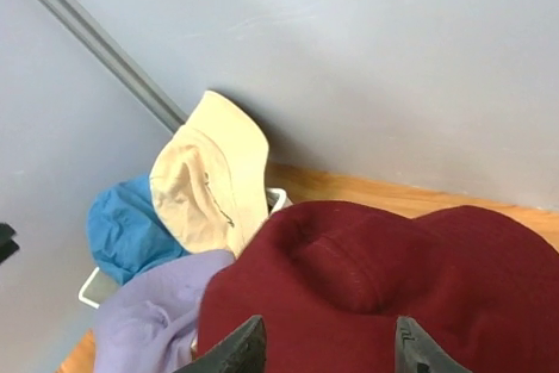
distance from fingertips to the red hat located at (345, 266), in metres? 0.096 metres.
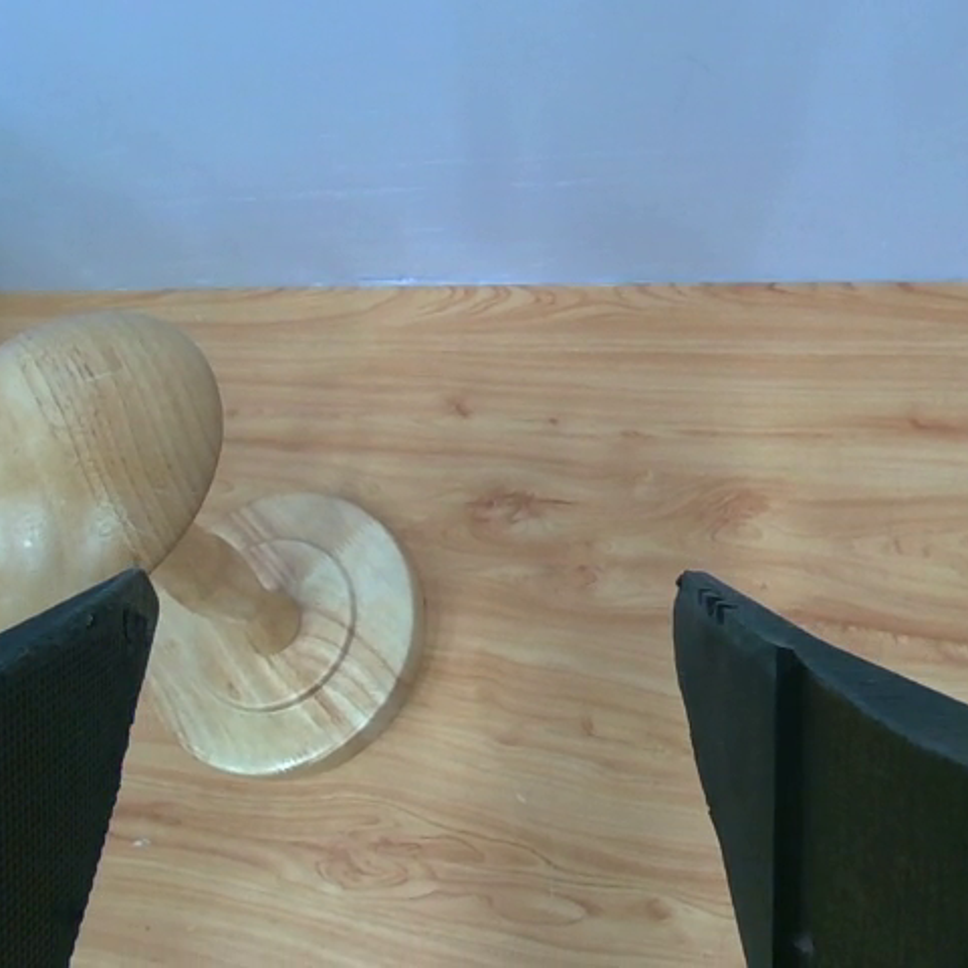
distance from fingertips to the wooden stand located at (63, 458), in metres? 0.164 metres.
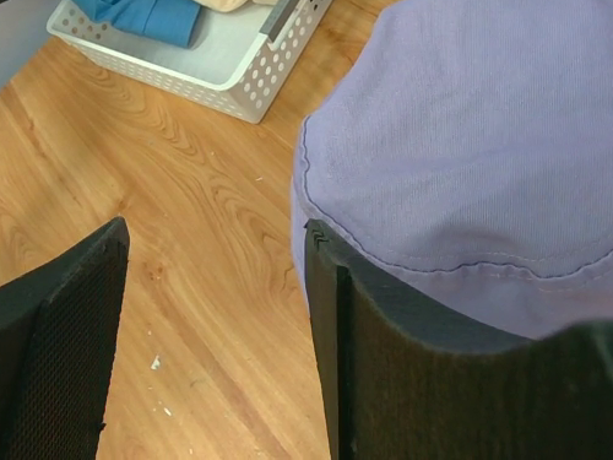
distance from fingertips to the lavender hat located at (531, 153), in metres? 0.105 metres.
